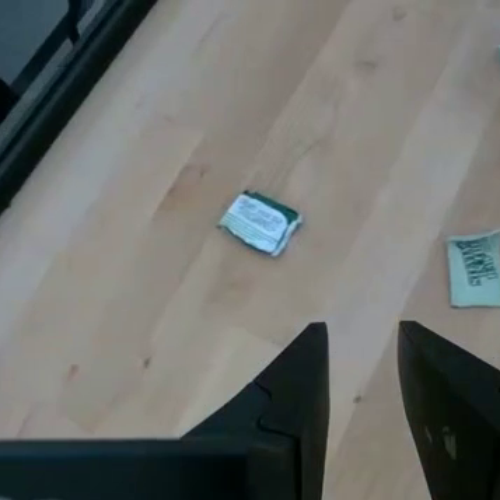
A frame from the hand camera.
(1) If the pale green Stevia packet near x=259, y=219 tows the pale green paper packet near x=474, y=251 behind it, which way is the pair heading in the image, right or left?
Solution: Left.
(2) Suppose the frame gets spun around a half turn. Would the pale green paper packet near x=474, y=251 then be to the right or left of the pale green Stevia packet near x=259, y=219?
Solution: Left.
